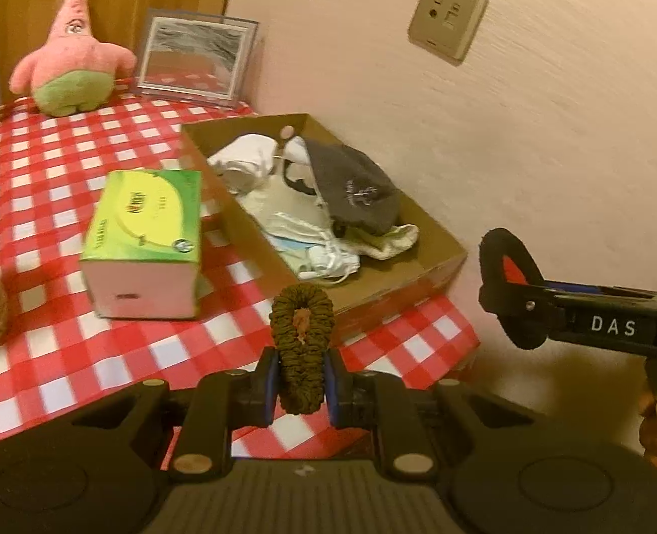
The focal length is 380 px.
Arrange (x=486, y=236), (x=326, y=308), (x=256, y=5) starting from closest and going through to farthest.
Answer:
(x=326, y=308)
(x=486, y=236)
(x=256, y=5)

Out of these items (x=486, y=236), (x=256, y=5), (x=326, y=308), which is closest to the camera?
(x=326, y=308)

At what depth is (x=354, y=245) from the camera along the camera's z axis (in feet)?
1.312

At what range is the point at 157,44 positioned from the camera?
544 mm

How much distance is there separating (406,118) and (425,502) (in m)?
0.438

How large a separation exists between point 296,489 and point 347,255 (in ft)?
1.139

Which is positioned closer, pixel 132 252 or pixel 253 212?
pixel 132 252

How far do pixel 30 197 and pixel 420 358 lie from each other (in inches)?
19.55

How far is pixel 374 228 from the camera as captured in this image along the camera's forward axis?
38.3cm

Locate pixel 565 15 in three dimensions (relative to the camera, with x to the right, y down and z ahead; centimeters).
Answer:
(22.3, -22.8, 23.4)

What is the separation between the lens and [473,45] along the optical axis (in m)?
0.324

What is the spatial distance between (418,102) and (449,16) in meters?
0.112

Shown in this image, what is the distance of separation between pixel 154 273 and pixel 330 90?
1.259ft

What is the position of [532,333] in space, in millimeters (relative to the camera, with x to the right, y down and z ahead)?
(129, 41, 210)

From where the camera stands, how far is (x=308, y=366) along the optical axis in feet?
0.411

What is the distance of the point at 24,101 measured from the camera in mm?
491

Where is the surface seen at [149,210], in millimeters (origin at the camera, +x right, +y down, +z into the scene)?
(-147, -47, 283)

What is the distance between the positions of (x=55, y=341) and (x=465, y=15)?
0.506 m

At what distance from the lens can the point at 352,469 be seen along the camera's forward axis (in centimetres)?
6.1

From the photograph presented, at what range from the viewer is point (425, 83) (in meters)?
0.387

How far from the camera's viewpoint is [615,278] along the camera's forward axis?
27.6 cm

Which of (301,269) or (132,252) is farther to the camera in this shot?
(301,269)

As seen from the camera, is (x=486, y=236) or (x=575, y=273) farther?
(x=575, y=273)
